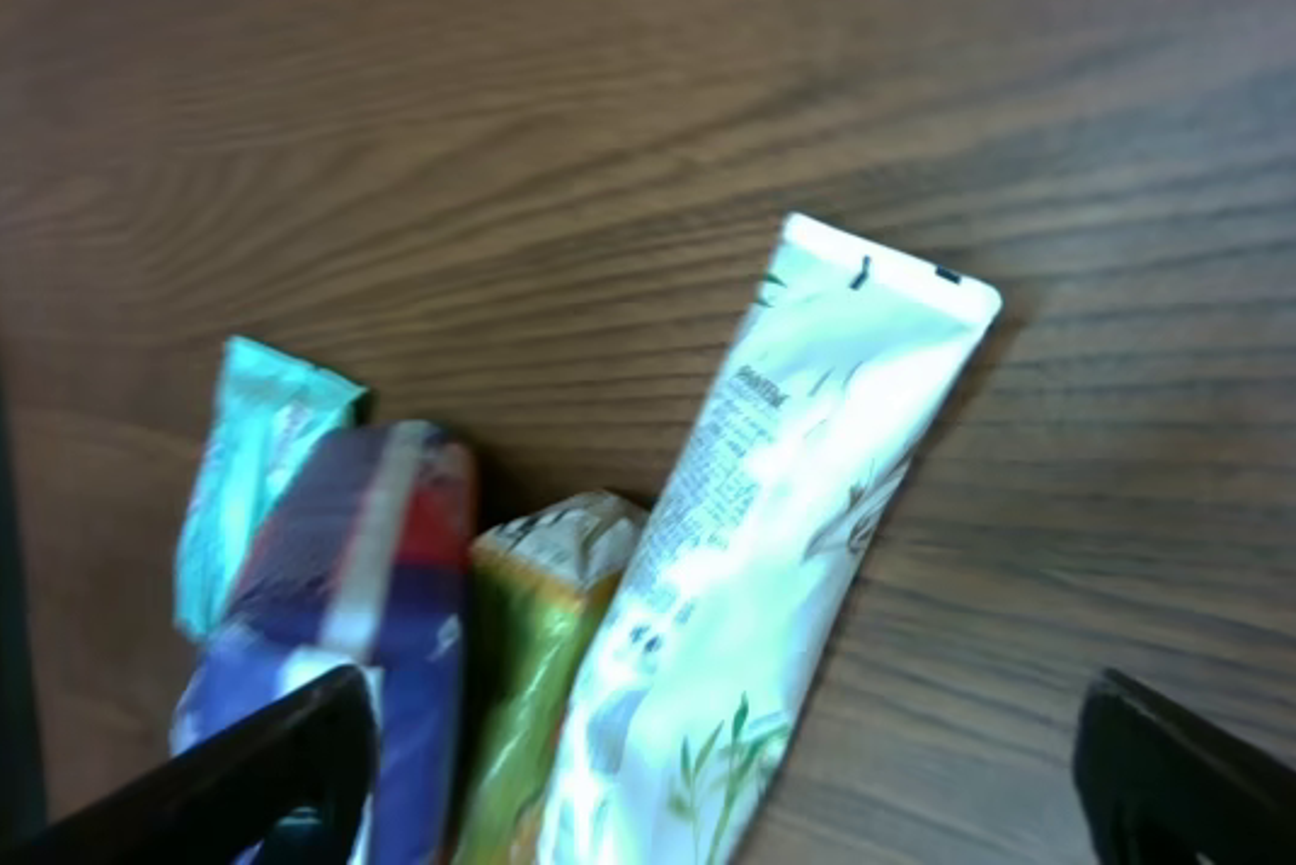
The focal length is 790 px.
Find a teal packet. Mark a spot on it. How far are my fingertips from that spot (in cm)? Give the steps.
Where the fingertips would meet: at (719, 713), depth ≈ 9.5 cm
Teal packet: at (284, 401), depth ≈ 29.9 cm
Ahead = object depth - fingertip depth = 29.9 - 9.5 = 20.4 cm
Right of the fingertips ≈ -16.7 cm
Down from the fingertips ≈ -4.4 cm
Distance = √(ahead² + right² + down²) = √(20.4² + (-16.7)² + (-4.4)²) = 26.7 cm
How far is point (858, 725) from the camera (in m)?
0.216
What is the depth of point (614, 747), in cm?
18.9
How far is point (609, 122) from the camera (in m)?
0.233
